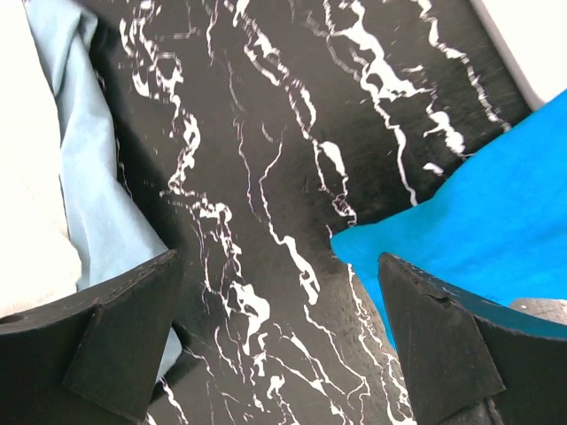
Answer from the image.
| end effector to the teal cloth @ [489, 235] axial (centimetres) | 2.0 |
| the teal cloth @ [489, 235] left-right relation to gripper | right |
